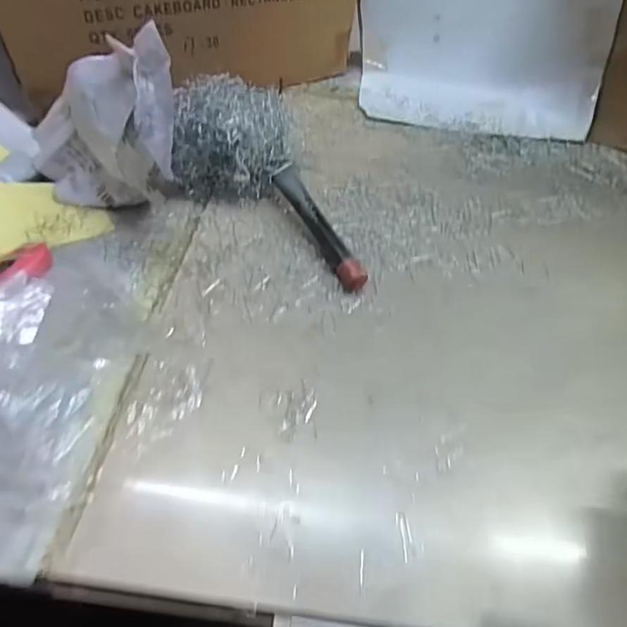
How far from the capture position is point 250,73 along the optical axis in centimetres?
84.8

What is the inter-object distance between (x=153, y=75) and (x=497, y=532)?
579mm

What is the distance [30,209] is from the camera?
2.082 ft

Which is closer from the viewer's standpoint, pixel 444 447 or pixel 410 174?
pixel 444 447

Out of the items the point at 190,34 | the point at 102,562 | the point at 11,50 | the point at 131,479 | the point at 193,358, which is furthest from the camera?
the point at 190,34

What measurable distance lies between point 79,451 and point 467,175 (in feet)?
2.106

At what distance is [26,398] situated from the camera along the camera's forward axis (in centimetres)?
44.6

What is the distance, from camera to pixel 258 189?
0.656 meters

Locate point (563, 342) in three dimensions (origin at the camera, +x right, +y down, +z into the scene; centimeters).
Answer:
(27.2, 3.2, 54.3)

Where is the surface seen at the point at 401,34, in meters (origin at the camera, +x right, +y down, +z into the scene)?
(0.159, -0.505, 0.903)

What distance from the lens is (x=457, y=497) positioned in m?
0.434

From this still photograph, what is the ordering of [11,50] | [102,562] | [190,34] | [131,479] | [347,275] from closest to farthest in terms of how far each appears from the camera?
[102,562] → [131,479] → [347,275] → [11,50] → [190,34]

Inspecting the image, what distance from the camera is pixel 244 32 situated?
797mm

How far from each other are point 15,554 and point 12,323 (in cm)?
21.7

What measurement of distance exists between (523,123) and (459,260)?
39.3 centimetres

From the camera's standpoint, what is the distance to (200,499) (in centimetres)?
41.6

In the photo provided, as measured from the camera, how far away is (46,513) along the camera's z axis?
406mm

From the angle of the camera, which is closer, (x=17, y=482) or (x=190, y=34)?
(x=17, y=482)

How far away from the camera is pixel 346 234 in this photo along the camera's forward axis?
0.650 m

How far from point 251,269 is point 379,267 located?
0.155 meters

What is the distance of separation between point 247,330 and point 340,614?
0.915 ft

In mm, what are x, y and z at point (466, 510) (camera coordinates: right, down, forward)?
(131, 168, 427)

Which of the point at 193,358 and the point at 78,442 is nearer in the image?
the point at 78,442
